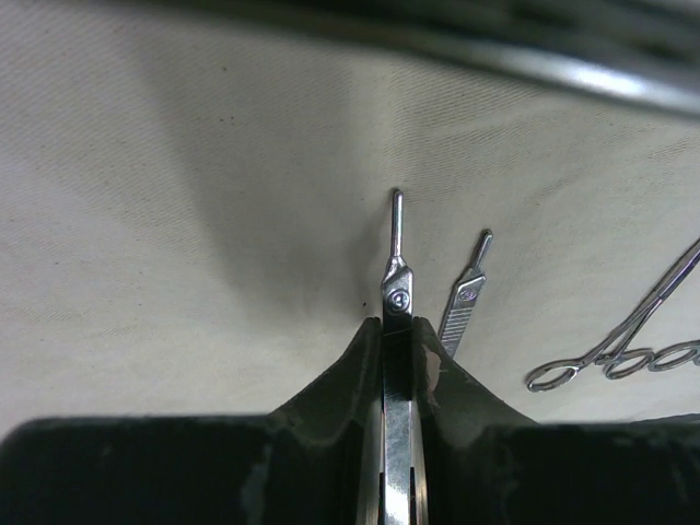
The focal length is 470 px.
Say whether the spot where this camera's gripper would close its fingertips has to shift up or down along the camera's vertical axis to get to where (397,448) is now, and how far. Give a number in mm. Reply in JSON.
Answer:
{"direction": "down", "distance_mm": 23}

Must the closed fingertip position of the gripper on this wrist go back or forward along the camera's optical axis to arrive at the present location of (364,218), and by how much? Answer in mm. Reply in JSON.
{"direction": "back", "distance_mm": 34}

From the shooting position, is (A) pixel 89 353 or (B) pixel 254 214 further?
(A) pixel 89 353

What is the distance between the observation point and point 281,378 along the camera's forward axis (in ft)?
0.589

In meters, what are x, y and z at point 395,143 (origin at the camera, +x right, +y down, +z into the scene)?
(0.010, -0.025, 0.098)

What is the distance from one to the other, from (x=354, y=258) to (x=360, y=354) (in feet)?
0.101

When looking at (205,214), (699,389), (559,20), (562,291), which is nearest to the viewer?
(559,20)

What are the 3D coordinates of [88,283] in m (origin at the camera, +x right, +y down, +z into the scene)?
(-0.063, 0.005, 0.122)

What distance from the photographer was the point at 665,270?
0.506 ft

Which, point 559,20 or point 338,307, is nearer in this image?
point 559,20

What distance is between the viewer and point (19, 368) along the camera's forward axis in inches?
5.83

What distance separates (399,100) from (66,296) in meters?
0.096

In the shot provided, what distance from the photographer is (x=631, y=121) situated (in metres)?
0.100

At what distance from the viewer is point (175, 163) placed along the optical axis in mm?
96

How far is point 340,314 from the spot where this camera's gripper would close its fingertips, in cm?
1.8

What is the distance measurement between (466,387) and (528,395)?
0.174 metres

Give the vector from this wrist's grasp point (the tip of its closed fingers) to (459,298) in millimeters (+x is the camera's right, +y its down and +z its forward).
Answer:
(21, -8, 1)

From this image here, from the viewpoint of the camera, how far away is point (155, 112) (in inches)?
3.41

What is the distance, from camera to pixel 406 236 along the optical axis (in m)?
0.122

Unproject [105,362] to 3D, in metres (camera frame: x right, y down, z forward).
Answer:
(-0.074, 0.031, 0.153)

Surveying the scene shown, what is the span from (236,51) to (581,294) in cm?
13.7

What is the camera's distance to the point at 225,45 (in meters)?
0.078

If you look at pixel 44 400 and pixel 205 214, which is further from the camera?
pixel 44 400

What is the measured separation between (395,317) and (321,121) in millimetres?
57

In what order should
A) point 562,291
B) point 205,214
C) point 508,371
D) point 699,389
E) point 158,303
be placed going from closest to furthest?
point 205,214
point 158,303
point 562,291
point 508,371
point 699,389

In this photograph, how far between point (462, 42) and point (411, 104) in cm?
1.5

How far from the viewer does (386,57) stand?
82mm
